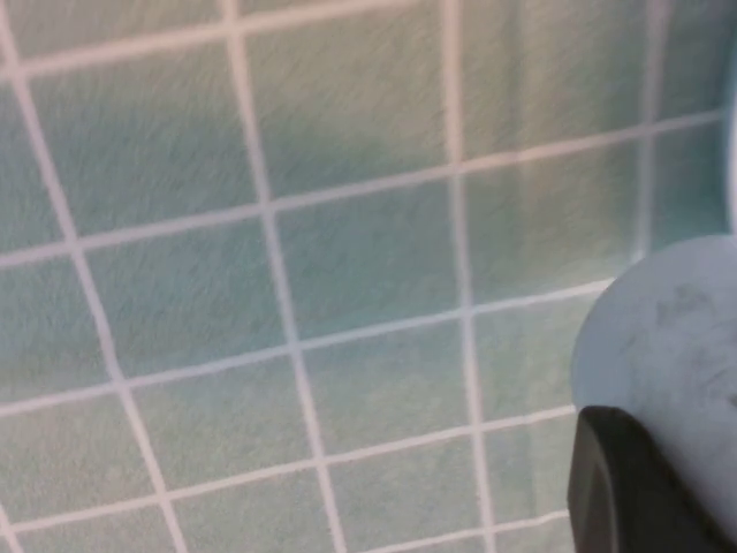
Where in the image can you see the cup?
(681, 334)

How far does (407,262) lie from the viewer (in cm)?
21.2

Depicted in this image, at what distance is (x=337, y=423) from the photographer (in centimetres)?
23.1

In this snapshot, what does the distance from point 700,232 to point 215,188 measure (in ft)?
0.48

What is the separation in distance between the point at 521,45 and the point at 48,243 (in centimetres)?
14.4

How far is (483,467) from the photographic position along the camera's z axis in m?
0.24

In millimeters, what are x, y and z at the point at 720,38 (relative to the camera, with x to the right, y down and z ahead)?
(96, -67, 193)

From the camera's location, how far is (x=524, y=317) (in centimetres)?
22.1

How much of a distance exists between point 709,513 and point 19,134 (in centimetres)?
18.5

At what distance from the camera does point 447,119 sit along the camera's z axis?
19.7 centimetres

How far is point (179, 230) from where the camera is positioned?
20.4cm

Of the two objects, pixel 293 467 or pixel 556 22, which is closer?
pixel 556 22

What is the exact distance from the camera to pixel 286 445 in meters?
0.23

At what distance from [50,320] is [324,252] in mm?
85

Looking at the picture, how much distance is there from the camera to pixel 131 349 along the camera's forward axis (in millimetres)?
217

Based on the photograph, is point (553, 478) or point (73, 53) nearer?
point (73, 53)

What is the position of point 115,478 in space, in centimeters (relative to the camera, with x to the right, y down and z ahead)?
(-8.4, 6.5, 23.3)
